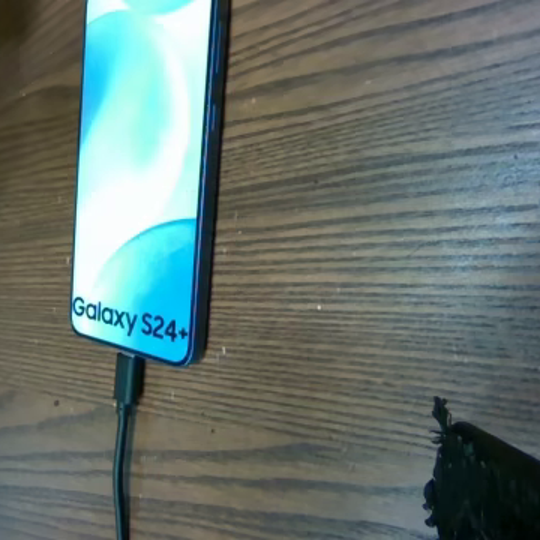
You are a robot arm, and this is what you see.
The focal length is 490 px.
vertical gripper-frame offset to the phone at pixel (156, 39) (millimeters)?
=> up: 73
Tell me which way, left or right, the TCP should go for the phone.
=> left
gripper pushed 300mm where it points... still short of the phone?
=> no
